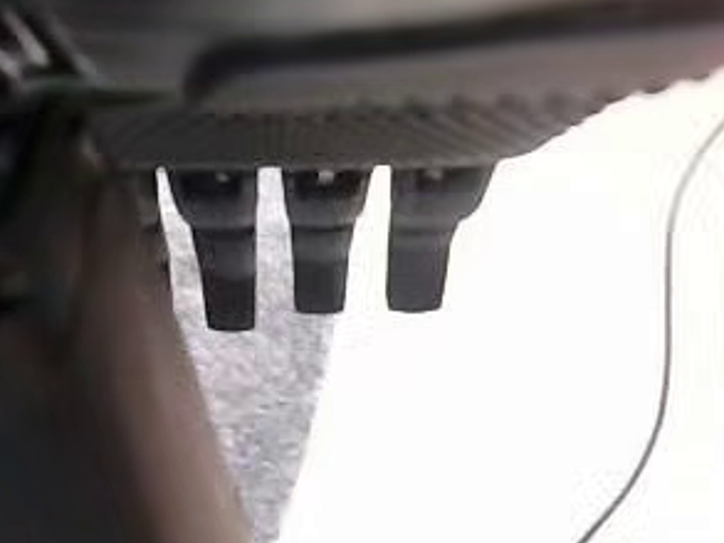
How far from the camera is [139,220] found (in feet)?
0.233

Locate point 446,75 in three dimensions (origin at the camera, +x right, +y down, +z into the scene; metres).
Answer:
(0.006, -0.014, 0.060)

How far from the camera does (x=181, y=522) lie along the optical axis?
0.218ft

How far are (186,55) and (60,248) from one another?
0.65 inches

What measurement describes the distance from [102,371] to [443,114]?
1.51 inches

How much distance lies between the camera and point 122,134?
0.213ft

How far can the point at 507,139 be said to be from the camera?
7.8cm

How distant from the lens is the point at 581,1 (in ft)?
0.185

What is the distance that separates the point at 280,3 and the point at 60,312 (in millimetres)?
26

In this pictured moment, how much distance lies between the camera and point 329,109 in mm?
68

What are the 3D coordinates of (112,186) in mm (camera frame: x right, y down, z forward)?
(-22, -8, 65)

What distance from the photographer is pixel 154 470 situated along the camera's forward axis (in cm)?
6.3

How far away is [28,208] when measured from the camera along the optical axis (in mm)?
52

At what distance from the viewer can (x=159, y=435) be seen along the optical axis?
64mm

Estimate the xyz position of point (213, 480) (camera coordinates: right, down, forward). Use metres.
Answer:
(-0.015, 0.022, 0.076)
